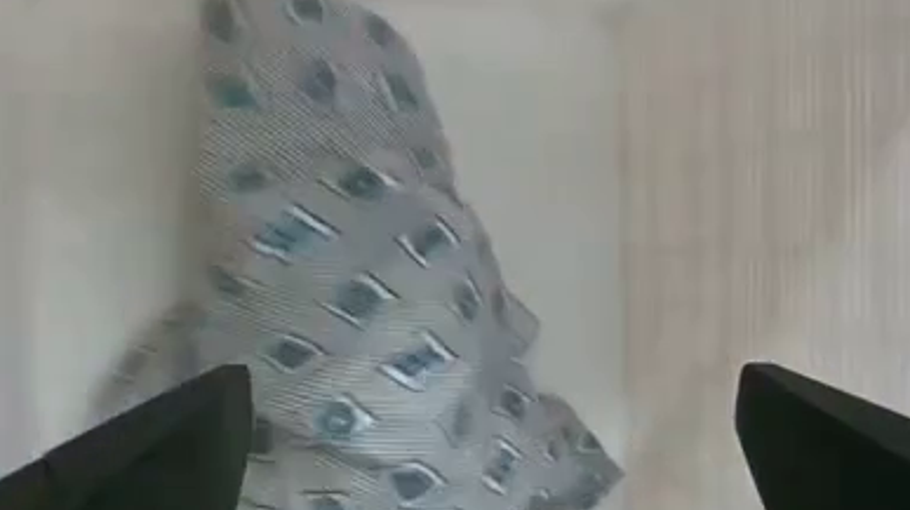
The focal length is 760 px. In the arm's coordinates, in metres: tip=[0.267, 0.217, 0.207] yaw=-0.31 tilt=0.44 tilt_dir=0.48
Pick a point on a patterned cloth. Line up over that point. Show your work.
Patterned cloth: pixel (422, 454)
Going straight down, the gripper lands at: (337, 309)
Gap right in the image ≈ 0.025 m
Gap up in the image ≈ -0.046 m
Image right, in the arm's axes = (cos(yaw), sin(yaw)) = (cos(-0.31), sin(-0.31)) = (0.952, -0.305)
Image up, in the arm's axes = (-sin(yaw), cos(yaw)) = (0.305, 0.952)
Move = gap right × image right + gap up × image up = 0.025 × (0.952, -0.305) + (-0.046) × (0.305, 0.952) = (0.010, -0.051) m
Target = tip + move = (0.267, 0.217) + (0.010, -0.051) = (0.277, 0.166) m
Length of the move = √(0.010² + (-0.051)²) = 0.052 m
Already lined up (within 0.02 m)? 0.052 ≥ 0.02, so no
